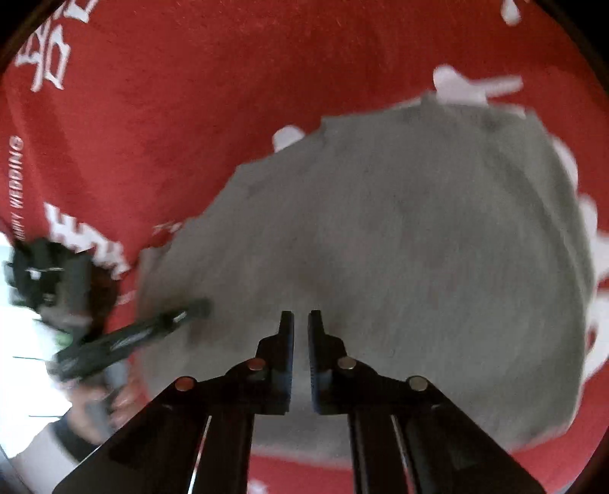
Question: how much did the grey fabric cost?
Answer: i can't tell the price of the grey fabric from a photo.

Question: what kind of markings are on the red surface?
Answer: white lettering and shapes

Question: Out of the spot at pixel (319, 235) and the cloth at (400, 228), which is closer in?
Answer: the cloth at (400, 228)

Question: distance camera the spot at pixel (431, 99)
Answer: approximately 16 cm

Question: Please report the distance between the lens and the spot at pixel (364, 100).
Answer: approximately 19 cm

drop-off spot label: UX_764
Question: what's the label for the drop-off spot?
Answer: the drop-off spot is labelled UX_764.

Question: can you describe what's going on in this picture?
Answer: a piece of grey fabric is spread out on a red surface with white shapes and lettering, seen from above. two dark gripper fingers point in from the bottom edge. on the left, a hand is near a dark device that reaches over the fabric's edge.

